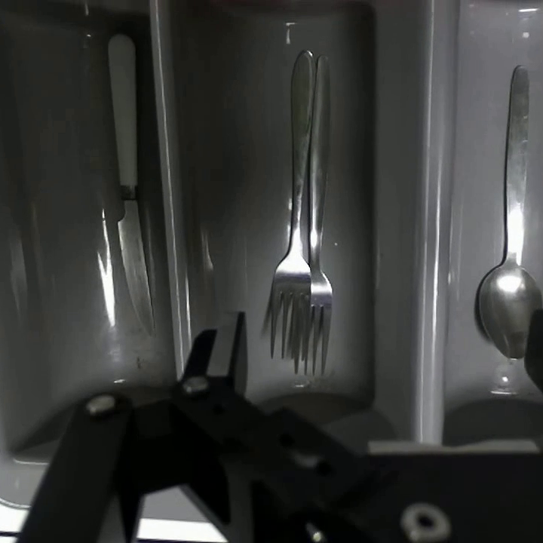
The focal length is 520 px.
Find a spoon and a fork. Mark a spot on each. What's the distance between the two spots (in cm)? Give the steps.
Spoon: at (510, 299), depth ≈ 33.1 cm
Fork: at (292, 274), depth ≈ 34.7 cm
Gap across the image ≈ 14.0 cm
Depth gap = 34.7 − 33.1 = 1.6 cm
Distance = √(gap across the image² + depth gap²) = √(14.0² + 1.6²) = 14.1 cm
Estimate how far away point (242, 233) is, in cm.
34.5
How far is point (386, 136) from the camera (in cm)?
30.8
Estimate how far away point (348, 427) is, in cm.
32.6
